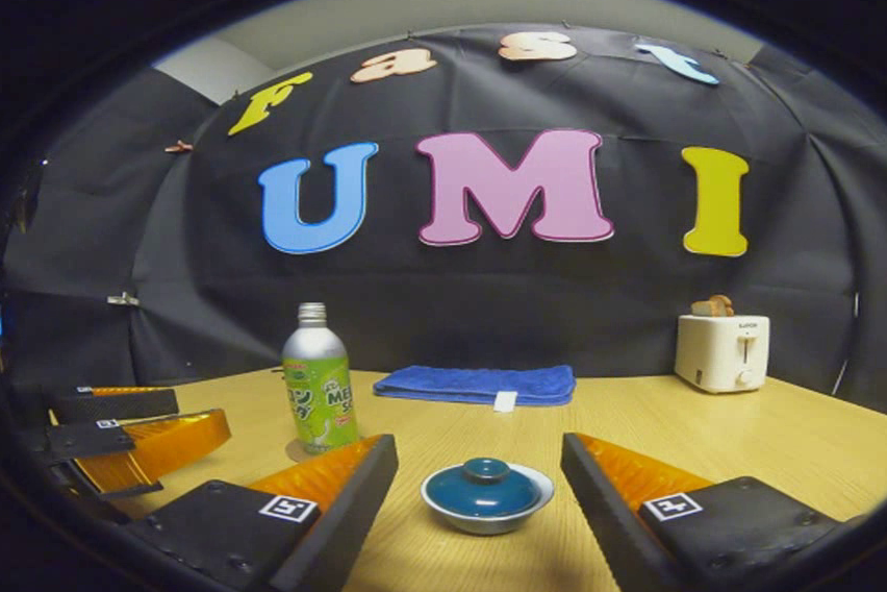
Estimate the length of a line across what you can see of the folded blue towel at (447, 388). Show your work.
Real size ≈ 36.7 cm
Edges: (374, 389), (575, 388)
Apparent size = √((575 - 374)² + (389 - 388)²) = 201 px
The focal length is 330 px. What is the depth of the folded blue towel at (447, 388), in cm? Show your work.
Depth = focal length · real size / apparent size = 330 · 36.7 / 201 = 60.3 cm
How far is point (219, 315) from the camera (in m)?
0.613
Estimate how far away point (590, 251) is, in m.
0.608
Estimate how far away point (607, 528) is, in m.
0.078
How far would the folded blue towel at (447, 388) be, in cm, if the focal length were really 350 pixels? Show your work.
Depth = focal length · real size / apparent size = 350 · 36.7 / 201 = 63.9 cm
